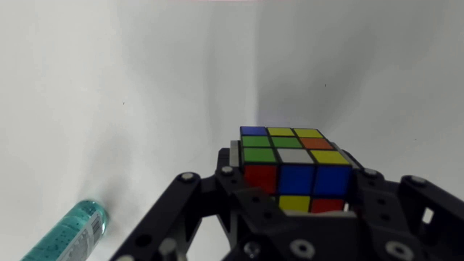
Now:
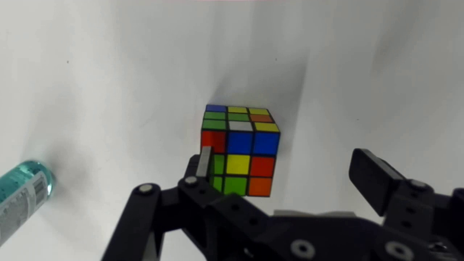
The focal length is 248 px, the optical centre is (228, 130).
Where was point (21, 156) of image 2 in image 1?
[77, 197]
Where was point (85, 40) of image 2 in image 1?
[138, 82]
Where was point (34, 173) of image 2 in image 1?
[91, 213]
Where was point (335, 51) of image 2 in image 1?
[386, 69]
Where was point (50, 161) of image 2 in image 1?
[105, 199]
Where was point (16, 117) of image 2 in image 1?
[74, 159]
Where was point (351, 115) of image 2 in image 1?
[407, 132]
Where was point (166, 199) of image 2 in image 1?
on the gripper
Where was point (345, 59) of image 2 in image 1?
[397, 76]
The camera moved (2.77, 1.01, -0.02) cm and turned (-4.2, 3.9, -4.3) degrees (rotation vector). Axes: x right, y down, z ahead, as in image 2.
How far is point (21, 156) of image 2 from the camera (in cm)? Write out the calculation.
In image 1: (77, 197)
Lens distortion: small
Corrected for the turn = (77, 197) rotated by (4.2, -3.9, 4.3) degrees = (51, 168)
Shift in x = 51 - 21 = 30 px
Pixels from centre = 51 - 228 = -177 px
Depth = (focal length · move right - pixels from centre · move ahead) / shift = (248 · 2.77 - (-177) · (-0.02)) / 30 = (686.96 - 3.54) / 30 = 683.42 / 30 = 22.8 cm
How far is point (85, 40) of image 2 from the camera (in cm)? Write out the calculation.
In image 1: (138, 82)
Lens distortion: small
Corrected for the turn = (138, 82) rotated by (4.2, -3.9, 4.3) degrees = (121, 54)
Shift in x = 121 - 85 = 36 px
Pixels from centre = 121 - 228 = -107 px
Depth = (focal length · move right - pixels from centre · move ahead) / shift = (248 · 2.77 - (-107) · (-0.02)) / 36 = (686.96 - 2.14) / 36 = 684.82 / 36 = 19.0 cm
